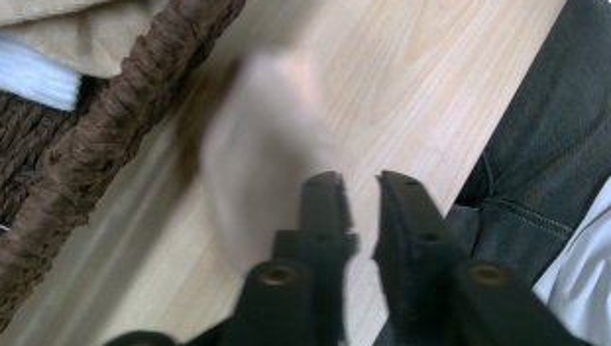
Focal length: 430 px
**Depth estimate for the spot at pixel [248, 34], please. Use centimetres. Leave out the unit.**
20.6

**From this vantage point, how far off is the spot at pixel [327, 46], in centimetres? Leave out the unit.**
21.9

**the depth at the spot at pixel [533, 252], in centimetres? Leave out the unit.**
34.6

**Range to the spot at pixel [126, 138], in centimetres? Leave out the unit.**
9.2

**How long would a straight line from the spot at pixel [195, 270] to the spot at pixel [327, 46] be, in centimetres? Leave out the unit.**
12.8

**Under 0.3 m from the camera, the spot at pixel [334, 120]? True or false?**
True.

